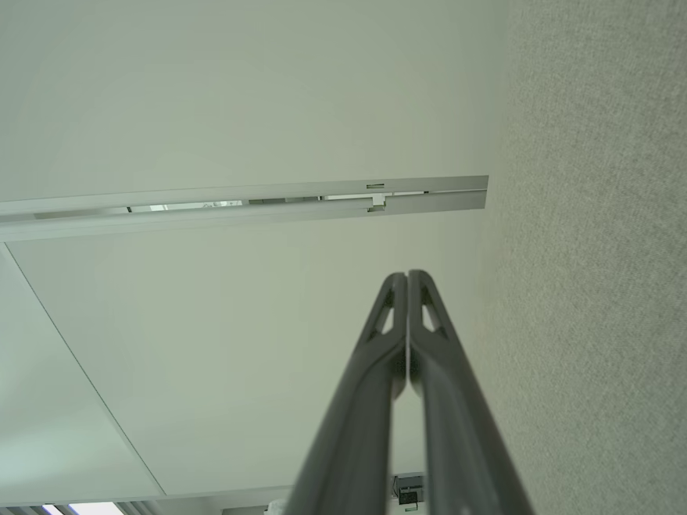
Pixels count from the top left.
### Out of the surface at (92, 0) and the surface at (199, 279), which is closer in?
The surface at (92, 0).

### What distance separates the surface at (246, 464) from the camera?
122.8 cm.

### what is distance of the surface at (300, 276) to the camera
87.7 cm.

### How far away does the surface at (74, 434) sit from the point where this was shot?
112.8 cm.

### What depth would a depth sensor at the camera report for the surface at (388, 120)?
69.8 cm.

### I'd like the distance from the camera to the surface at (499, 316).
36.1 cm.

